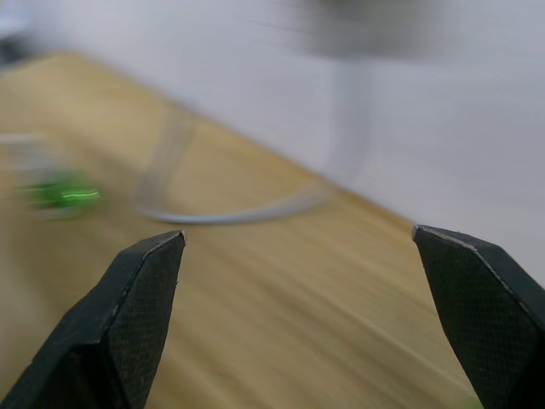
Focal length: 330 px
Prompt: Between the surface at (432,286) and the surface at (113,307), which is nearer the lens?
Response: the surface at (113,307)

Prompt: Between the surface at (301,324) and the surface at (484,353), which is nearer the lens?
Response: the surface at (484,353)

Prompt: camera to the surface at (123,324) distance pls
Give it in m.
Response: about 0.063 metres

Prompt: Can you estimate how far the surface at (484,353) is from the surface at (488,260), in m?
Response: about 0.020 metres

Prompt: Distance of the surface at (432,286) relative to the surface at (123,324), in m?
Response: about 0.079 metres

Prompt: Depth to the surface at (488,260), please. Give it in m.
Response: about 0.070 metres

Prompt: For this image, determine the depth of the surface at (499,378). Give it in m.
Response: about 0.065 metres

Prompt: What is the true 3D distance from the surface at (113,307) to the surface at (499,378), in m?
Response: about 0.077 metres

